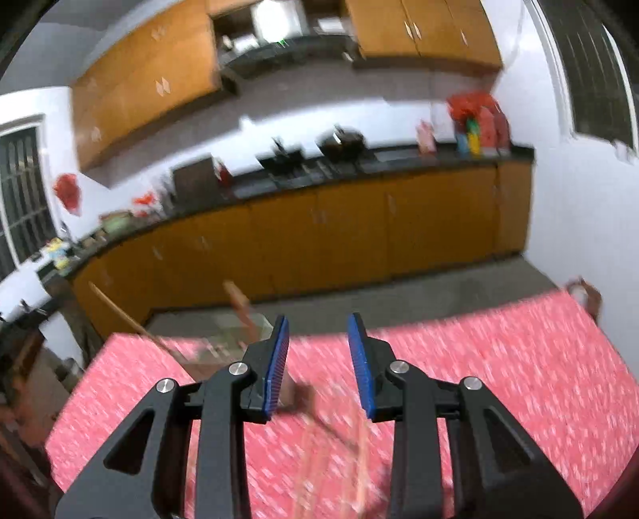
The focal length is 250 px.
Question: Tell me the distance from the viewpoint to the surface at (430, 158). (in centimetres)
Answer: around 134.3 centimetres

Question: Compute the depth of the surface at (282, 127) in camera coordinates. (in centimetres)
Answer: around 161.8 centimetres

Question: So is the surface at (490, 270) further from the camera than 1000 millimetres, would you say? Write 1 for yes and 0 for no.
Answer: 1

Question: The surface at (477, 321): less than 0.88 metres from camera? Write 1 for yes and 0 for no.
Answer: 1

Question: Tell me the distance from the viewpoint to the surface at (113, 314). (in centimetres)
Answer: around 124.8 centimetres

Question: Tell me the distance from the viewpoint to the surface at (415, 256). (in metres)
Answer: around 1.472 metres

